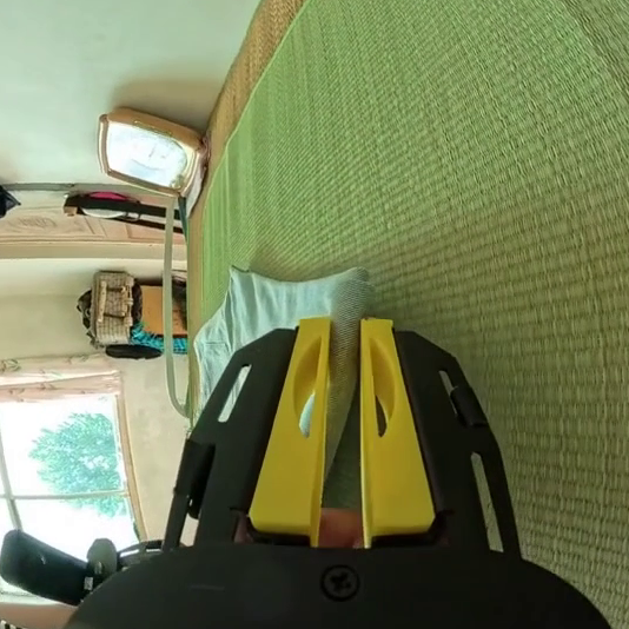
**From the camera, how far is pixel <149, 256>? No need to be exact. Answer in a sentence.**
Judging by eye, pixel <149, 256> is 196 centimeters from the camera.

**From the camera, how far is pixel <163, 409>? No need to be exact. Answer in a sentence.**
Judging by eye, pixel <163, 409> is 269 centimeters from the camera.

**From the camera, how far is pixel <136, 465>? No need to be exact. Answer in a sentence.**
Judging by eye, pixel <136, 465> is 252 centimeters from the camera.

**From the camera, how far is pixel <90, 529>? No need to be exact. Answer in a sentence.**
Judging by eye, pixel <90, 529> is 233 centimeters from the camera.

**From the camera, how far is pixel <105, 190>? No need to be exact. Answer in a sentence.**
Judging by eye, pixel <105, 190> is 113 centimeters from the camera.

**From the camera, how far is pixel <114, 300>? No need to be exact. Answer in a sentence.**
Judging by eye, pixel <114, 300> is 202 centimeters from the camera.

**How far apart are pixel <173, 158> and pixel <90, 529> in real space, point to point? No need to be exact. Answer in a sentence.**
From pixel <173, 158> to pixel <90, 529> it is 334 centimeters.

